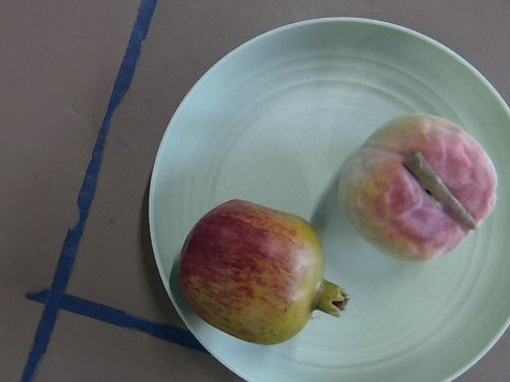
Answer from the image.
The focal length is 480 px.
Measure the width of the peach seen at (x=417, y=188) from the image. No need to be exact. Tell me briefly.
The peach seen at (x=417, y=188): about 0.07 m.
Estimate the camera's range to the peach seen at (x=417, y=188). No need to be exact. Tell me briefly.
About 0.24 m from the camera.
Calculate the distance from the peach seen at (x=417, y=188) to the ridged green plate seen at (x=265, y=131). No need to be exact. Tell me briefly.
Just about 0.10 m.
